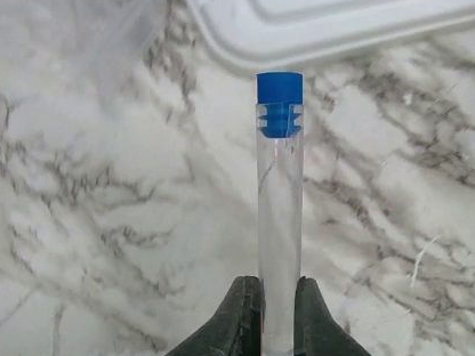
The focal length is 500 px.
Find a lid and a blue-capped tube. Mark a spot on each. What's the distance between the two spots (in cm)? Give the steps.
Lid: pixel (287, 11), depth ≈ 33.2 cm
Blue-capped tube: pixel (280, 83), depth ≈ 13.2 cm
Offset in the image plane ≈ 10.6 cm
Depth offset = 33.2 - 13.2 = 20.0 cm
Distance = √(offset in the image plane² + depth offset²) = √(10.6² + 20.0²) = 22.6 cm
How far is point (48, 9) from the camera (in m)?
0.311
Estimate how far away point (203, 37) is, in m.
0.326
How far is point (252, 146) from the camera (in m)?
0.302
